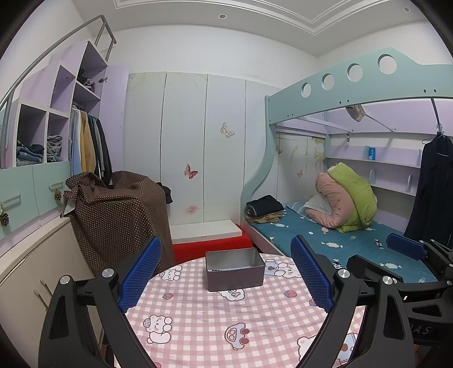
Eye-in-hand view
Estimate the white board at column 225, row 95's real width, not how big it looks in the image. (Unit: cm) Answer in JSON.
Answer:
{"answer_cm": 39.4}
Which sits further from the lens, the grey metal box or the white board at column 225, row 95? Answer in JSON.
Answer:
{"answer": "white board"}
